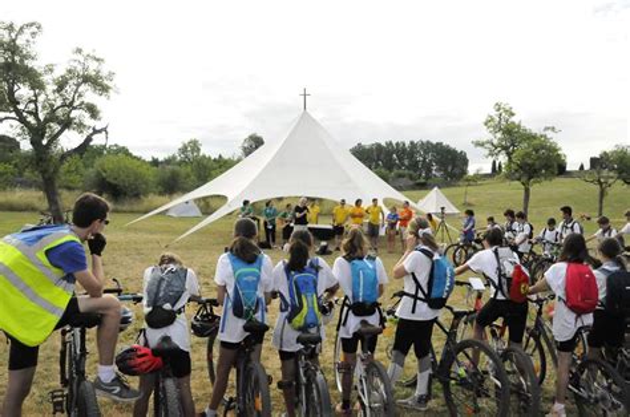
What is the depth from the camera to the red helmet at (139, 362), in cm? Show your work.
Edge pixels: (115, 361), (163, 361)
Real size parallel to the image plane ≈ 27.5 cm
Size in pixels = 163 - 115 = 48 px
Focal length ≈ 550 px
Distance = focal length · real size / size in pixels = 550 · 27.5 / 48 = 315.1 cm
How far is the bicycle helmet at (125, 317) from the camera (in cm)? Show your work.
Edge pixels: (124, 306), (122, 331)
Real size parallel to the image plane ≈ 15.4 cm
Size in pixels = √((124 - 122)² + (331 - 306)²) = 25 px
Distance = focal length · real size / size in pixels = 550 · 15.4 / 25 = 338.8 cm
